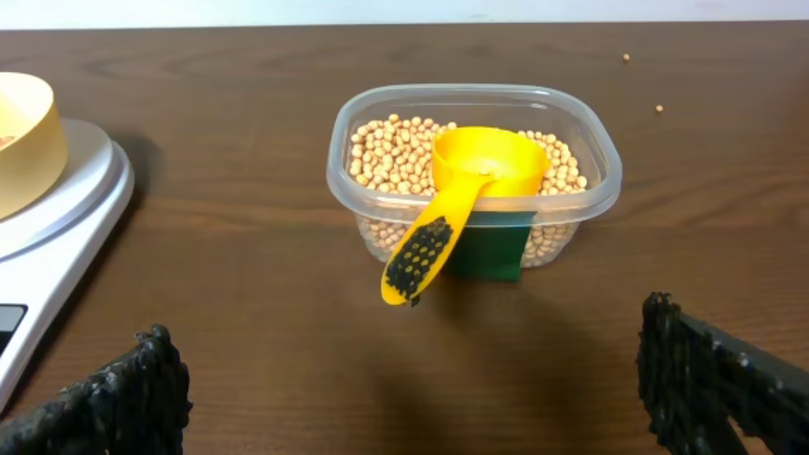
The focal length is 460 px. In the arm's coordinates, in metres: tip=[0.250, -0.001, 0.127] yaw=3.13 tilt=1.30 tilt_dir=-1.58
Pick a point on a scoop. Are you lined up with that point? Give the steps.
Scoop: at (471, 177)
Going straight down, the gripper lands: below the image
Gap right in the image ≈ 0.037 m
Gap up in the image ≈ 0.134 m
Image right, in the arm's axes = (cos(yaw), sin(yaw)) = (cos(3.13), sin(3.13)) = (-1.000, 0.012)
Image up, in the arm's axes = (-sin(yaw), cos(yaw)) = (-0.012, -1.000)
Move = gap right * image right + gap up * image up = 0.037 * (-1.000, 0.012) + 0.134 * (-0.012, -1.000) = (-0.039, -0.134) m
Target = tip + move = (0.250, -0.001) + (-0.039, -0.134) = (0.211, -0.135) m
Length of the move = sqrt((-0.039)^2 + (-0.134)^2) = 0.140 m
Lined up (within 0.02 m)? 0.140 >= 0.02, so no
